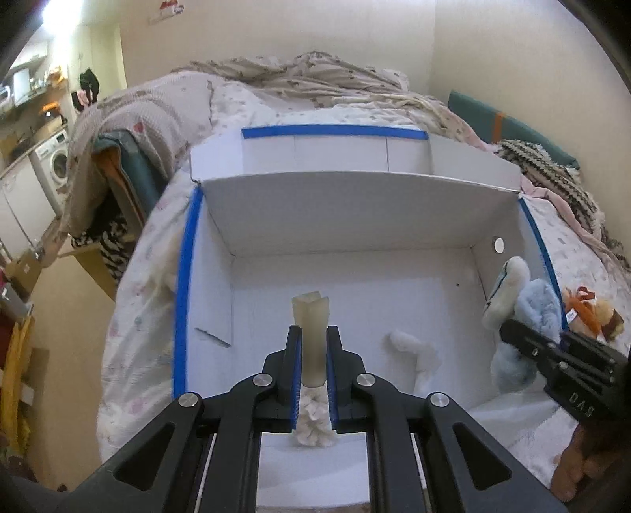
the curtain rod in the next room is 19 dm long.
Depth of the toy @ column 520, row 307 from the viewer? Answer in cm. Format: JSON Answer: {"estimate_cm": 12.6}
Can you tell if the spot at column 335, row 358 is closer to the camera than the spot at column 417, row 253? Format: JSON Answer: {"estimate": true}
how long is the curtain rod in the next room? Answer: it's 19 dm long.
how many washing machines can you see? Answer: there's one, in the background on the left.
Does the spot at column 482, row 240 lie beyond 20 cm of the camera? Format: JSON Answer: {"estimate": true}
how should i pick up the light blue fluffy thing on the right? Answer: squeeze it gently around its soft body and lift it slowly so it doesn't slip.
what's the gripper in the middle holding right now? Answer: it seems to have a pale, off-white object between its fingers, though it's hard to tell what it is.
